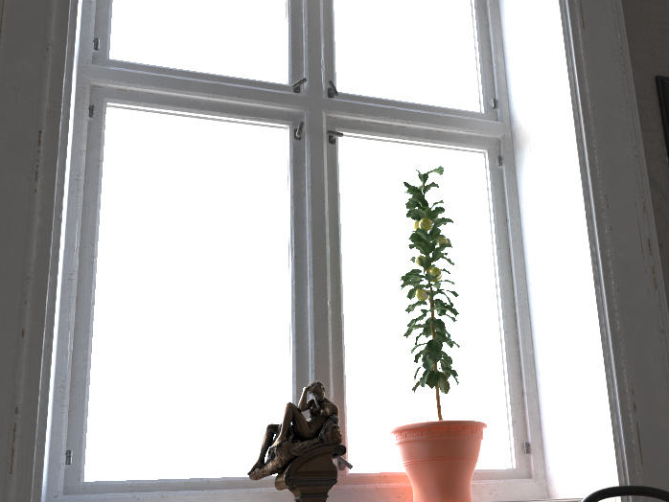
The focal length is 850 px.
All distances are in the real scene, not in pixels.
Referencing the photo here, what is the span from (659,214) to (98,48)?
1.68m

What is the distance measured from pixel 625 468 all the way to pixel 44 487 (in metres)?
1.37

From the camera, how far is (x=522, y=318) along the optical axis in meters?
2.58

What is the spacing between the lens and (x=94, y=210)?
2354 mm

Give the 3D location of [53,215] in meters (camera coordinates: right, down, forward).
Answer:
(-0.60, -0.08, 1.89)

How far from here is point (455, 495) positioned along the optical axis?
2.15 m

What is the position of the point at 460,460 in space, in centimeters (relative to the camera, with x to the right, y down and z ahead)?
(33, 54, 216)

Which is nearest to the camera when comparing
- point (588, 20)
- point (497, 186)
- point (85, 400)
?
point (85, 400)

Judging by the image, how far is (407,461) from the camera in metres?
2.20

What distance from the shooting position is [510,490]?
239 cm

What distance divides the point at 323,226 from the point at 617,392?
0.95 meters

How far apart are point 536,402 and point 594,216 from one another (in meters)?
0.60

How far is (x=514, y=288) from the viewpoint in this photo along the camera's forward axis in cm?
263

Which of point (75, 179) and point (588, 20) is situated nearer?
point (75, 179)

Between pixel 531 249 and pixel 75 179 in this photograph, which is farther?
pixel 531 249

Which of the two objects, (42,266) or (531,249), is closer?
(42,266)

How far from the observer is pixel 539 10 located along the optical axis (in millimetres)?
2671

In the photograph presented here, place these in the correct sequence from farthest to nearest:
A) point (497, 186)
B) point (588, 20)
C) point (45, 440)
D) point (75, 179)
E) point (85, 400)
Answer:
point (497, 186)
point (588, 20)
point (75, 179)
point (85, 400)
point (45, 440)

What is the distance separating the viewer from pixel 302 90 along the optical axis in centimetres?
266

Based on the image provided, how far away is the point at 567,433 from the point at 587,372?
200 mm

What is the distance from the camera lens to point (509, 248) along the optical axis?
2.68 metres

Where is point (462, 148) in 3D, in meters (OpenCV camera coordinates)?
(0.42, -0.34, 2.78)

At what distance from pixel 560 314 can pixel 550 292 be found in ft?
0.28
